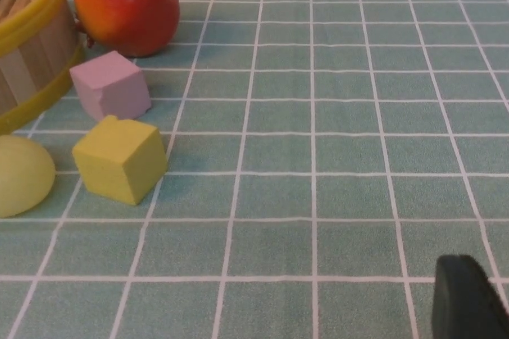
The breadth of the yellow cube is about 0.05 m.
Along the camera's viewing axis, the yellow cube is 0.29 m out.
